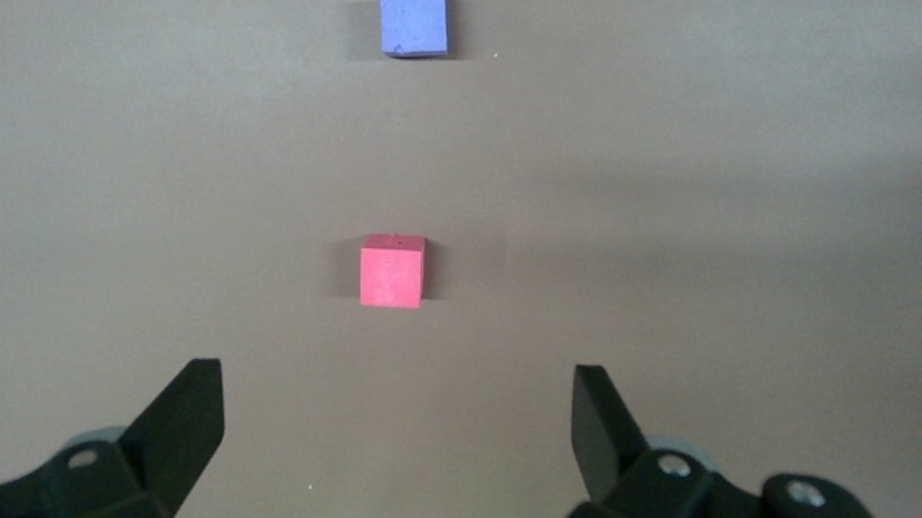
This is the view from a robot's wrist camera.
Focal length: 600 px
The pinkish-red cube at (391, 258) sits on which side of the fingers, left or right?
left
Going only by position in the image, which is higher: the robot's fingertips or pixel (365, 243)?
pixel (365, 243)
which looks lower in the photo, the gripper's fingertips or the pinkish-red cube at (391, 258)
the gripper's fingertips
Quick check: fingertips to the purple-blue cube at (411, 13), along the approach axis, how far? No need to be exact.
41 cm
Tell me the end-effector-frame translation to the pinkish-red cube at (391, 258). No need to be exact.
3 cm left, 6 cm down and 42 cm forward
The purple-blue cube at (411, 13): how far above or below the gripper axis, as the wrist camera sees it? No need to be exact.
18 cm up
